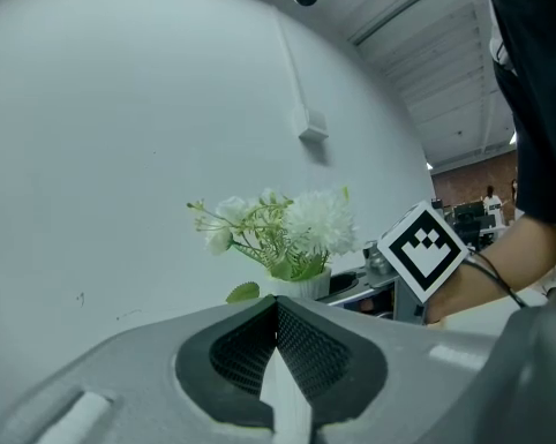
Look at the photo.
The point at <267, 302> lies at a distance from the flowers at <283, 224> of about 6.4 cm.
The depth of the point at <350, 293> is 14.9 cm.
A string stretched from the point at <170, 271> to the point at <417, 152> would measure 152.3 cm.
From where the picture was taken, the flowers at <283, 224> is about 14.2 cm away.
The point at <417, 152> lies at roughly 100.8 cm from the camera.
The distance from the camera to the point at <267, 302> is 10.0 cm.
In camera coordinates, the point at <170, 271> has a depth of 24.5 cm.
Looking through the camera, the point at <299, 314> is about 8.6 cm away.
